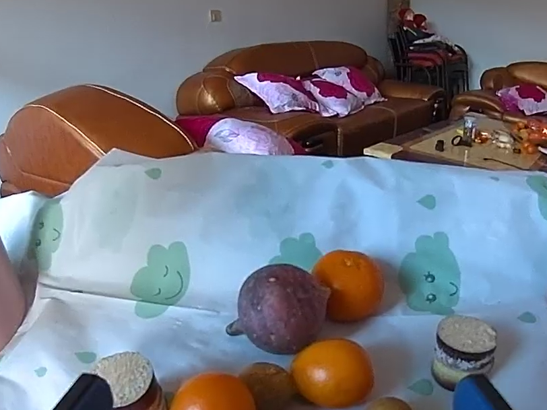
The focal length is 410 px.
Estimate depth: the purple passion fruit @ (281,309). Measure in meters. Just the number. 0.208
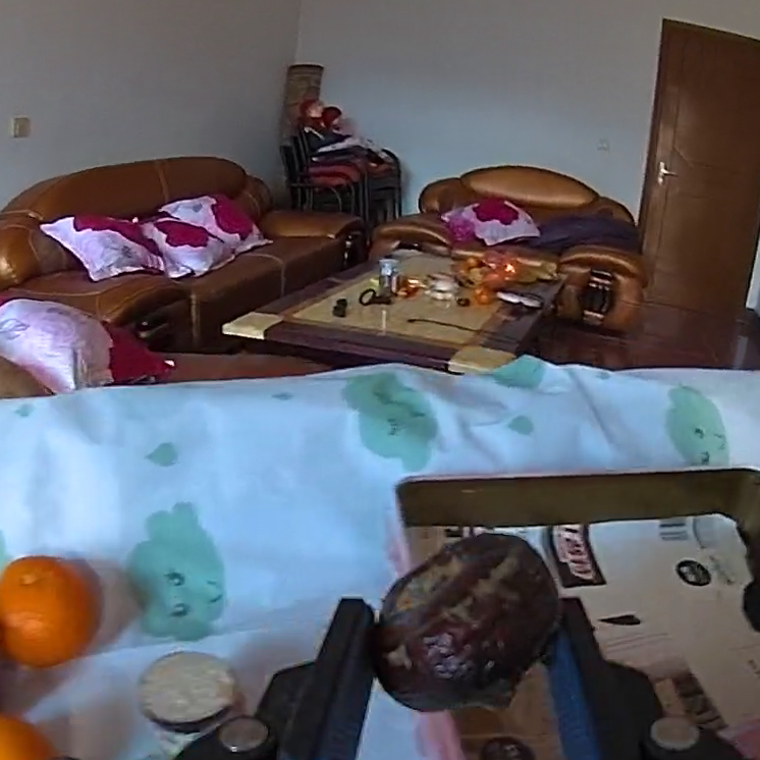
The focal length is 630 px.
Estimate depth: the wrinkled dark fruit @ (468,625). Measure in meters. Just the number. 0.101
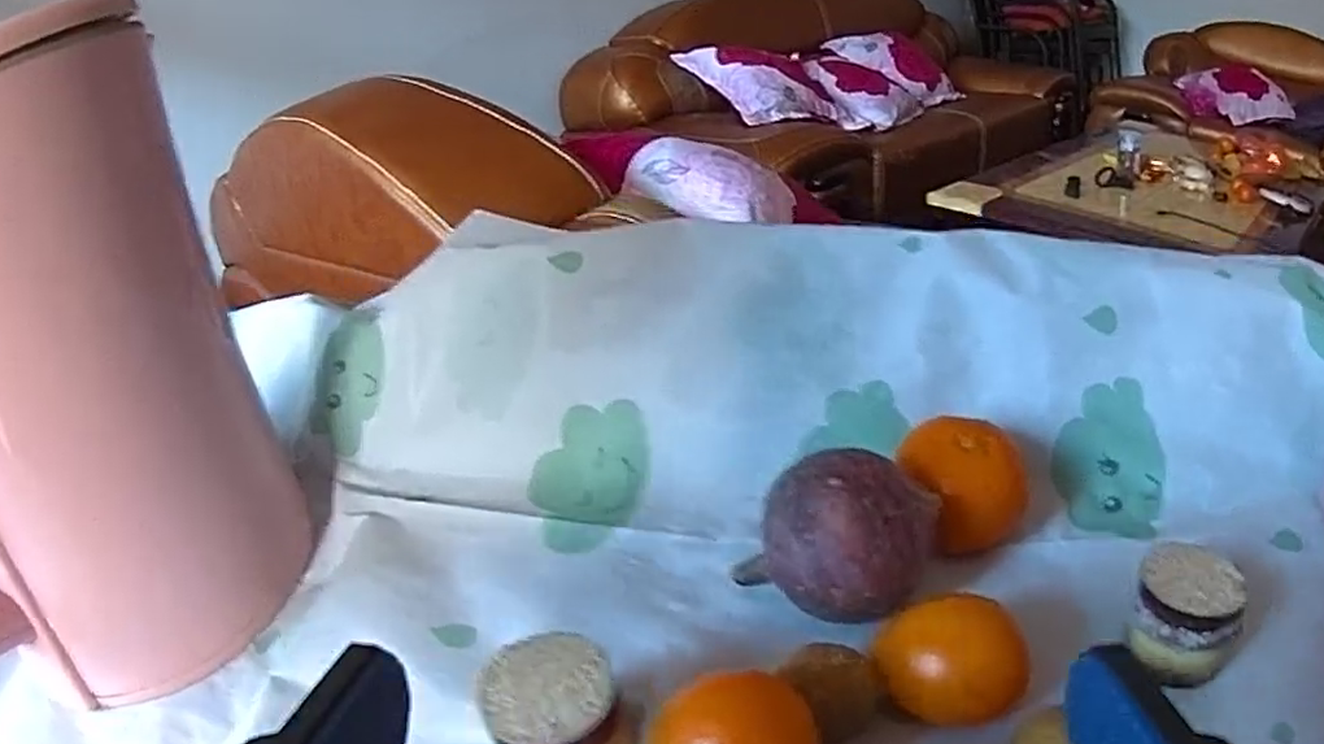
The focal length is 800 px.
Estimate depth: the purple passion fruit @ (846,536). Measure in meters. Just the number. 0.205
